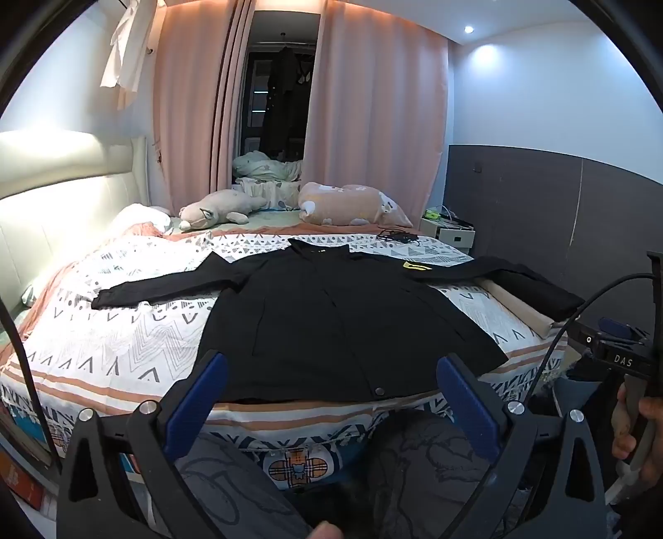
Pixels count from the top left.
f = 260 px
(1) quick check: point x=180, y=98 or point x=176, y=302 closer to cam? Format: JSON
Solution: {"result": "point x=176, y=302"}
(2) Work out how far point x=288, y=115 is from the camera's viewpoint. Use feet. Format: JSON
Solution: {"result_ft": 6.2}
(3) In the actual world, point x=177, y=186 is how far from point x=180, y=98 (feet)? Format: JSON
Solution: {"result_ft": 2.2}
(4) What depth would a depth sensor at the camera report for point x=340, y=332 (feet)? Format: JSON
Solution: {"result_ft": 1.6}
(5) Point x=342, y=88 closer than 10 ft to the lens? Format: JSON
Solution: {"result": true}
(6) From where this photo was taken, how far away is point x=170, y=117 (feet)? Format: JSON
Solution: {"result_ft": 4.2}
(7) Quick sanity check: point x=177, y=186 more than 8 ft out from the camera? Format: JSON
Solution: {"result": false}
